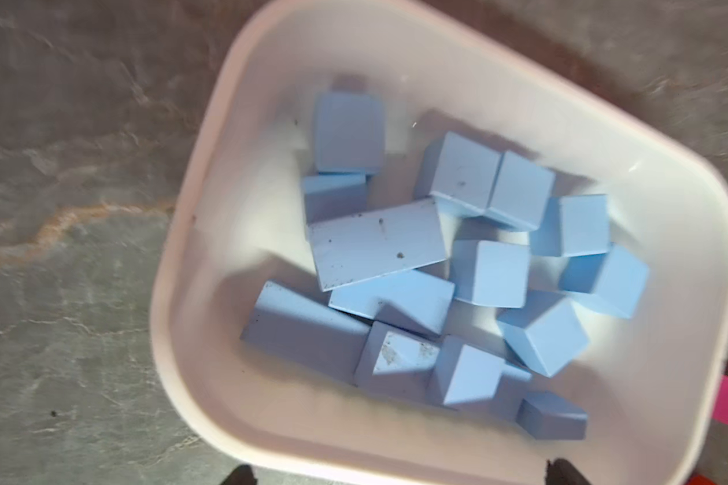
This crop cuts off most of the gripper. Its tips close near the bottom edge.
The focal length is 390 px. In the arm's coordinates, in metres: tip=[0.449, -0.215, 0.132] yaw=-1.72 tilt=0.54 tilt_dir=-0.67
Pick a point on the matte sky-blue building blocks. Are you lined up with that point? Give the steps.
Matte sky-blue building blocks: at (494, 274)
Spot straight below the gripper: (344, 372)
Gap right in the image ≈ 0.071 m
Gap up in the image ≈ 0.044 m
Image right, in the arm's axes = (cos(yaw), sin(yaw)) = (cos(-1.72), sin(-1.72)) = (-0.149, -0.989)
Image up, in the arm's axes = (-sin(yaw), cos(yaw)) = (0.989, -0.149)
Move = gap right × image right + gap up × image up = 0.071 × (-0.149, -0.989) + 0.044 × (0.989, -0.149) = (0.033, -0.077) m
Target = tip + move = (0.449, -0.215) + (0.033, -0.077) = (0.482, -0.292) m
Length of the move = √(0.033² + (-0.077)²) = 0.084 m
Lined up (within 0.02 m)? 0.084 ≥ 0.02, so no
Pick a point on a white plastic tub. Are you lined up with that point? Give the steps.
White plastic tub: at (453, 60)
Spot straight below the gripper: (344, 372)
Gap right in the image ≈ 0.040 m
Gap up in the image ≈ 0.127 m
Image right, in the arm's axes = (cos(yaw), sin(yaw)) = (cos(-1.72), sin(-1.72)) = (-0.149, -0.989)
Image up, in the arm's axes = (-sin(yaw), cos(yaw)) = (0.989, -0.149)
Move = gap right × image right + gap up × image up = 0.040 × (-0.149, -0.989) + 0.127 × (0.989, -0.149) = (0.120, -0.058) m
Target = tip + move = (0.449, -0.215) + (0.120, -0.058) = (0.569, -0.273) m
Length of the move = √(0.120² + (-0.058)²) = 0.133 m
Lined up (within 0.02 m)? 0.133 ≥ 0.02, so no
